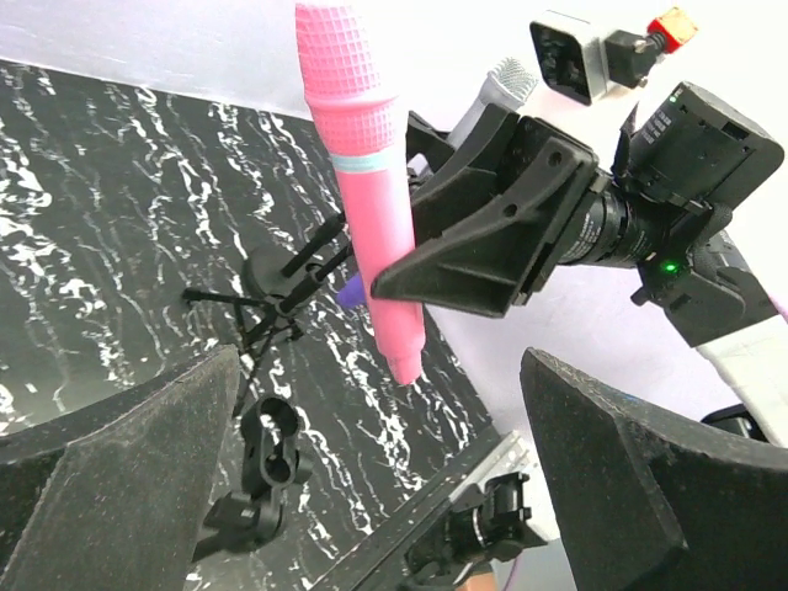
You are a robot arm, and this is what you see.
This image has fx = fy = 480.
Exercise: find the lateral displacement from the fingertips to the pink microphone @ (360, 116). About 0.3 inches to the left, I think.
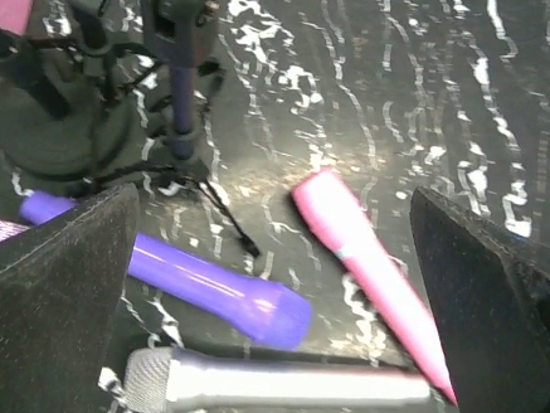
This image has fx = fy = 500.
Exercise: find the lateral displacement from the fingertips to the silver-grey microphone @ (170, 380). About 3.0 inches to the left, I think.
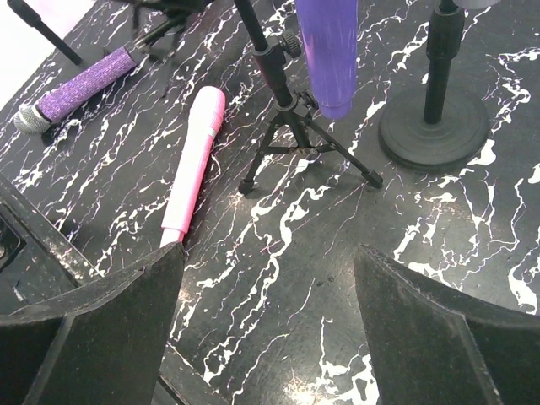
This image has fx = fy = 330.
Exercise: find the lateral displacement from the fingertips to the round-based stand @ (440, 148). About 6.8 inches to the right, I think.
